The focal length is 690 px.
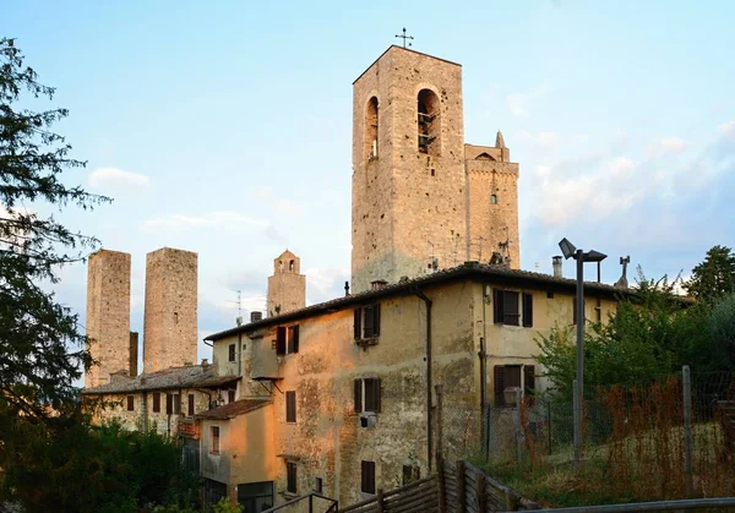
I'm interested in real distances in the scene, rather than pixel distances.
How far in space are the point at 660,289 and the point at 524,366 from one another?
15.9ft

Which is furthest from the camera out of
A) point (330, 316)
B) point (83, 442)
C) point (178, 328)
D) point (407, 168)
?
point (178, 328)

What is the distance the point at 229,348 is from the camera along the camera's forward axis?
30.5 meters

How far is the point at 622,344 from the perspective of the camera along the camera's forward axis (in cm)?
1598

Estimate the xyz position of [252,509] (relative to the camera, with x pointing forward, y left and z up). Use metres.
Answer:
(25.66, 4.26, -9.43)

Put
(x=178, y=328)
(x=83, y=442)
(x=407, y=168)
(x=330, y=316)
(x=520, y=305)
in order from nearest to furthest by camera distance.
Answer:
(x=83, y=442) → (x=520, y=305) → (x=330, y=316) → (x=407, y=168) → (x=178, y=328)

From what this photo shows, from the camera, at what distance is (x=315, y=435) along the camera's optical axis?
23.6m

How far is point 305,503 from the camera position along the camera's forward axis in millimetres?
23547

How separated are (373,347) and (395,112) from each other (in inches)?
698

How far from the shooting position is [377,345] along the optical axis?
20.6 meters

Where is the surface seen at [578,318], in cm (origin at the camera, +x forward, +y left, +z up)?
(1134, -347, -103)

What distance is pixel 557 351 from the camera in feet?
55.0

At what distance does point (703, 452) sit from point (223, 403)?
2374 centimetres

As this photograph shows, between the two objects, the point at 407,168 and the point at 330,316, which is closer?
the point at 330,316

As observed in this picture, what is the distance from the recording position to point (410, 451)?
736 inches

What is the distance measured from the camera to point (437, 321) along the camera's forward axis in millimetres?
18438

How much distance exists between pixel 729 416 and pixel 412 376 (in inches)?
407

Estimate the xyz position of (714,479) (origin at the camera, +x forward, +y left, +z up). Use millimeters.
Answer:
(8523, -4292, -2755)

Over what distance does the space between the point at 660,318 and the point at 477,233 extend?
2728 centimetres

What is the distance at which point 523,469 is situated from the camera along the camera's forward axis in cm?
1227

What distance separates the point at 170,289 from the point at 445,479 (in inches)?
1516

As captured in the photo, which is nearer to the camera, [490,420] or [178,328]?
[490,420]

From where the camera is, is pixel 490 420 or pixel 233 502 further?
pixel 233 502
